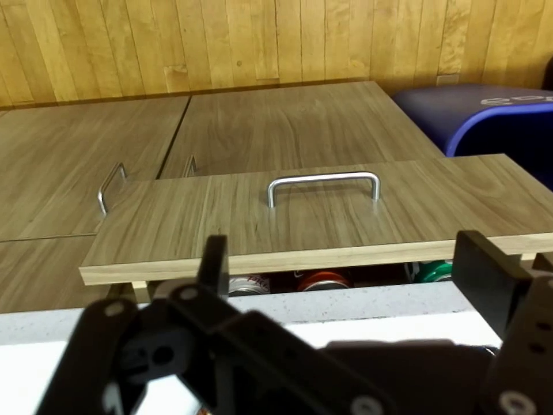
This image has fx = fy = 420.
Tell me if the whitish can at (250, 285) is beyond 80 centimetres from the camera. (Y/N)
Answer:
N.
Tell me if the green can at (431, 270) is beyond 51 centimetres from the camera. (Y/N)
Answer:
N.
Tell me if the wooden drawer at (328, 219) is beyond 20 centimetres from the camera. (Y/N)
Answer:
Y.
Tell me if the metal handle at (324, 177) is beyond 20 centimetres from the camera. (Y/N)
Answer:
Y.
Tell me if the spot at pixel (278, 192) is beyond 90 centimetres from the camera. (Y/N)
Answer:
N.
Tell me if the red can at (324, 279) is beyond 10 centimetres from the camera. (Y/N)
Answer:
Y.
